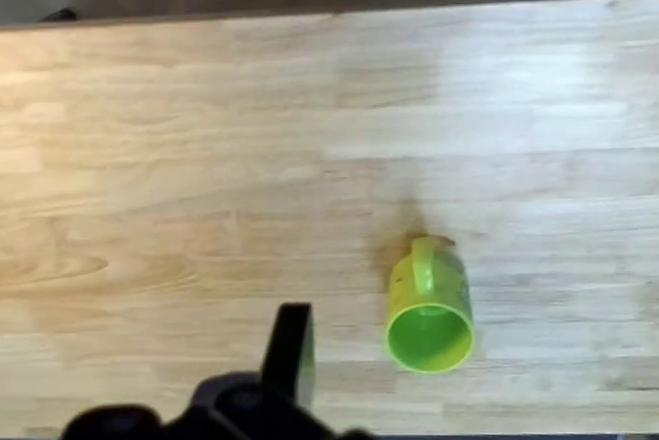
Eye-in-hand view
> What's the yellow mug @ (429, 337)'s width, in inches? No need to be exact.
A gripper closing on the yellow mug @ (429, 337) needs an opening of about 3 inches.
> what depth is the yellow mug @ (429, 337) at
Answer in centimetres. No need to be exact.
The yellow mug @ (429, 337) lies at roughly 73 centimetres from the camera.
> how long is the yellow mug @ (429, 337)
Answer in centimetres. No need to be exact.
The estimated length of the yellow mug @ (429, 337) is 13 centimetres.
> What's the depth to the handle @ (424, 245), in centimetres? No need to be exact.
From the lens, the handle @ (424, 245) is about 70 centimetres away.
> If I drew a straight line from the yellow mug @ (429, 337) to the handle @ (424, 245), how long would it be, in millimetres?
The straight-line distance between the yellow mug @ (429, 337) and the handle @ (424, 245) is 99 millimetres.
